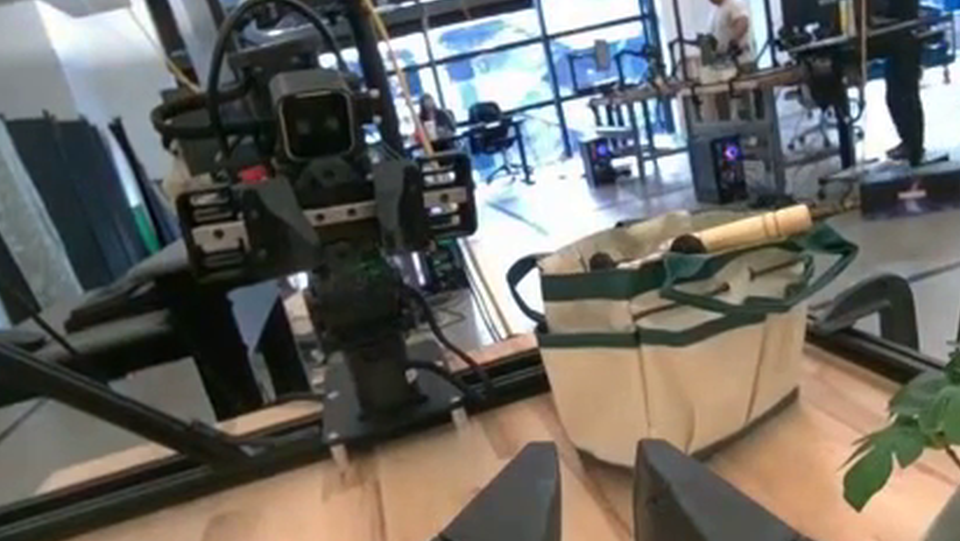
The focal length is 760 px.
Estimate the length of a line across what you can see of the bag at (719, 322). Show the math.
Actual size ≈ 19.1 cm
Edges: (548, 378), (819, 290)
Size in pixels = √((819 − 548)² + (378 − 290)²) = 285 px
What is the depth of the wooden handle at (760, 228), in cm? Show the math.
Actual size ≈ 7.2 cm
Edges: (704, 243), (808, 217)
Size in pixels = √((808 − 704)² + (243 − 217)²) = 107 px
Distance = focal length × actual size / size in pixels = 760 × 7.2 / 107 = 51.1 cm
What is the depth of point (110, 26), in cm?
469.7
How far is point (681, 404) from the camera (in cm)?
47.1
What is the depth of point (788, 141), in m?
5.050
